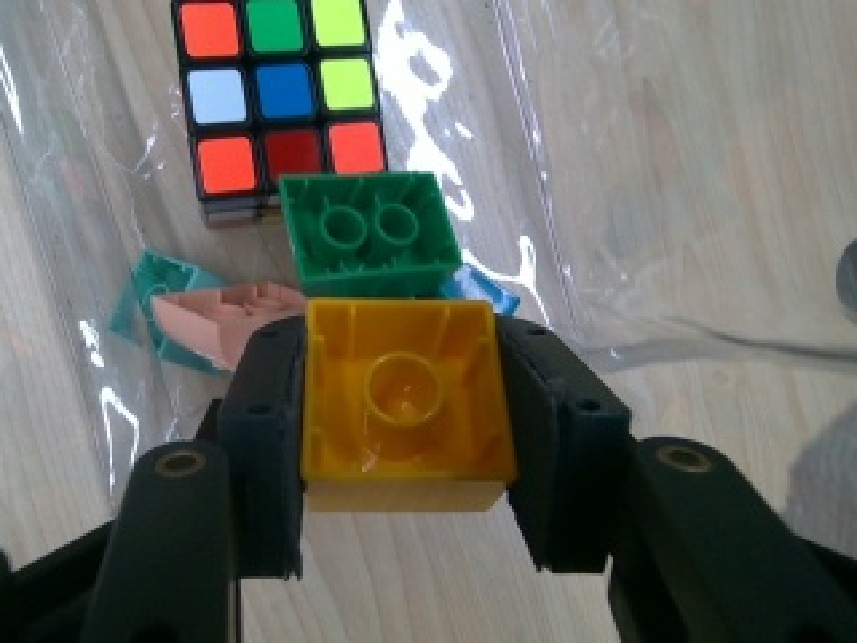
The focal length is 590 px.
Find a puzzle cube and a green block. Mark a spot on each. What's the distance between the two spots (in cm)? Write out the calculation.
Puzzle cube: at (271, 92), depth ~ 16.2 cm
Green block: at (368, 234), depth ~ 16.2 cm
Gap in the image plane ~ 4.8 cm
Depth gap = 16.2 - 16.2 = 0.0 cm
Straight-line distance = sqrt(gap in the image plane**2 + depth gap**2) = sqrt(4.8**2 + 0.0**2) = 4.8 cm
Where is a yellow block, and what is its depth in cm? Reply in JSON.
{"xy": [405, 403], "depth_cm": 9.6}
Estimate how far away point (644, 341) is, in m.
0.256
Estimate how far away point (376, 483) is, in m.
0.085
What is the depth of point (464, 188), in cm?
23.6
